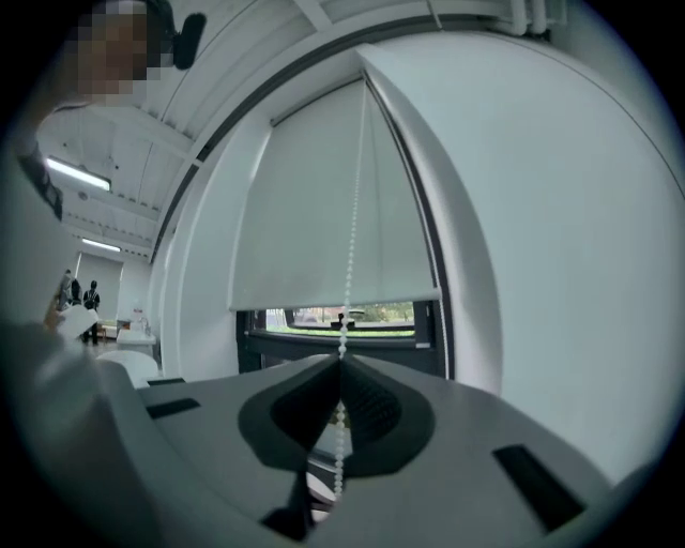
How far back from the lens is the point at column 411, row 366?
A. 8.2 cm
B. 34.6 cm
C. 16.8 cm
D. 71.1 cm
B
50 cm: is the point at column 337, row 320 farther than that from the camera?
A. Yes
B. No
A
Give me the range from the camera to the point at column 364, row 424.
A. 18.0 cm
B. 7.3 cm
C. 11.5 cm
B
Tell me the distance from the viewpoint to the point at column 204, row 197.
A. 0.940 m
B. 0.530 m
B
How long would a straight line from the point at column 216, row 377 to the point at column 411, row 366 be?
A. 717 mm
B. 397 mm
A
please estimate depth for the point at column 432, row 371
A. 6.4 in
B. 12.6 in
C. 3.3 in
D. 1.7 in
B
